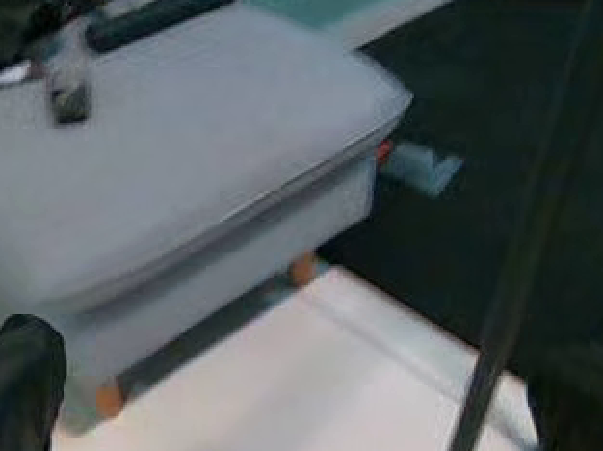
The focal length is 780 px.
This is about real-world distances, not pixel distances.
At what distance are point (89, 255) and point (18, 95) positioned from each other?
11.06 inches

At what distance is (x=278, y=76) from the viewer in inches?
35.91

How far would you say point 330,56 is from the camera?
3.121ft

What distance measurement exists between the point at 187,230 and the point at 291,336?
12.91 inches

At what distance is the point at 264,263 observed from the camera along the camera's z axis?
89.7 centimetres

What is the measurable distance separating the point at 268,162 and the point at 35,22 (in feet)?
1.102

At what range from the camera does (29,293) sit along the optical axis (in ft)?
2.224

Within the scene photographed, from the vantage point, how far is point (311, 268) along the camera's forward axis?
111.0 cm

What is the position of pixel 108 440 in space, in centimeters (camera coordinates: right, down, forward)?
(-22.9, 25.5, 89.9)

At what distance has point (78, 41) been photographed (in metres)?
0.958

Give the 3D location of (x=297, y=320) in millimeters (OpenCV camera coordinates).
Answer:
(-7, 128, 1052)

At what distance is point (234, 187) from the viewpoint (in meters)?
0.784

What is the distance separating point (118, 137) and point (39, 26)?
0.206 m

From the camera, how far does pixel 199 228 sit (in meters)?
0.759

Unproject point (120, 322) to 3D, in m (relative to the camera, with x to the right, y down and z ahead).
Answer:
(-0.182, 0.098, 0.770)

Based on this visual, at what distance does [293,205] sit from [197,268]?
136 mm

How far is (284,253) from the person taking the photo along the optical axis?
91.8 centimetres

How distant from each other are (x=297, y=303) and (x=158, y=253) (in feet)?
1.242
